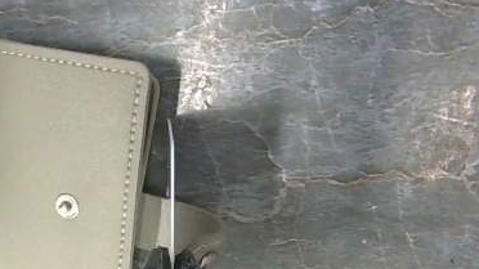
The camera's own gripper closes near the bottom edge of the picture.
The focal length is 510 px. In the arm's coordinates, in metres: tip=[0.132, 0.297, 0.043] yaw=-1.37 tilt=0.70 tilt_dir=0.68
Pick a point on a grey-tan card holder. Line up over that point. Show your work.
Grey-tan card holder: at (54, 124)
Going straight down, the gripper lands at: (204, 231)
Gap right in the picture ≈ -0.048 m
Gap up in the picture ≈ 0.037 m
Picture right, in the arm's axes = (cos(yaw), sin(yaw)) = (cos(-1.37), sin(-1.37)) = (0.199, -0.980)
Picture up, in the arm's axes = (-sin(yaw), cos(yaw)) = (0.980, 0.199)
Move = gap right × picture right + gap up × picture up = -0.048 × (0.199, -0.980) + 0.037 × (0.980, 0.199) = (0.027, 0.054) m
Target = tip + move = (0.132, 0.297) + (0.027, 0.054) = (0.159, 0.351) m
Length of the move = √(0.027² + 0.054²) = 0.060 m
Lined up before the move (within 0.02 m)? 0.060 ≥ 0.02, so no
